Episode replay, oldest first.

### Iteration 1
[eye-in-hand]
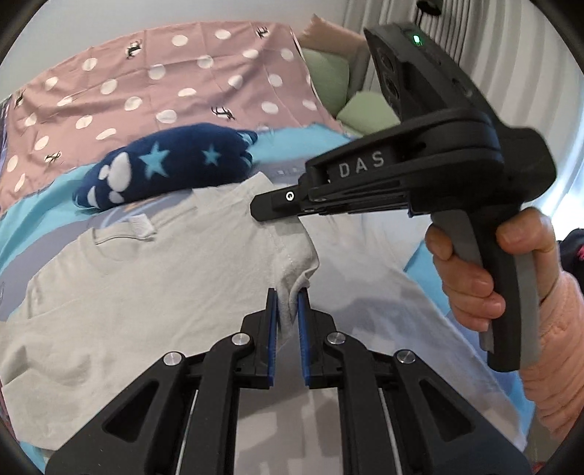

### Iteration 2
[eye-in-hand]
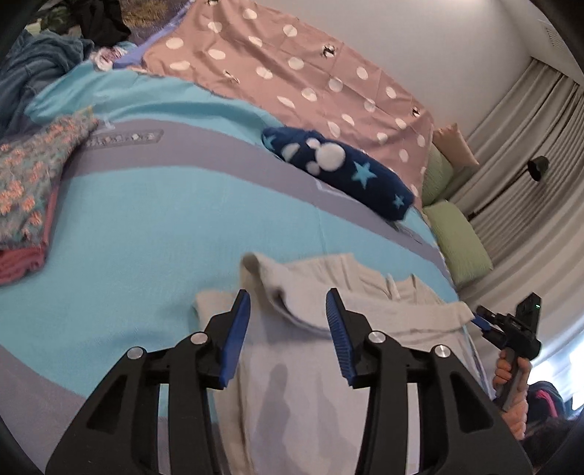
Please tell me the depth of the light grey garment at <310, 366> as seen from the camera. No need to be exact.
16 centimeters
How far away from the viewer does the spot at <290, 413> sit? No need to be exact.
12 centimeters
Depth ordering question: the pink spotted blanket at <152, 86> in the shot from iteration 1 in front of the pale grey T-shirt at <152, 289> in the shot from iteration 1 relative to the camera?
No
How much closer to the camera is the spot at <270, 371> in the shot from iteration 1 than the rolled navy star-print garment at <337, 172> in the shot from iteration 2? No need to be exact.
38 centimeters
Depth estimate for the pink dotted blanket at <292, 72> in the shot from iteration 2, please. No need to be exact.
73 centimeters
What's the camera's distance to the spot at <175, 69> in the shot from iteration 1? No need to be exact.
61 centimeters
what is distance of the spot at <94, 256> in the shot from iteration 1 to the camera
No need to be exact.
18 centimeters
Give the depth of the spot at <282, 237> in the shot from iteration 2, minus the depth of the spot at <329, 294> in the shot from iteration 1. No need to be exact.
4 centimeters
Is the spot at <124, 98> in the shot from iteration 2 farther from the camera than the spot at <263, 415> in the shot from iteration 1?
Yes
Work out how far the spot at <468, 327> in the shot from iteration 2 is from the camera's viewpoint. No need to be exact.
100 centimeters
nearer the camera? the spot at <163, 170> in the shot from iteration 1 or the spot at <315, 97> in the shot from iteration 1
The spot at <163, 170> in the shot from iteration 1
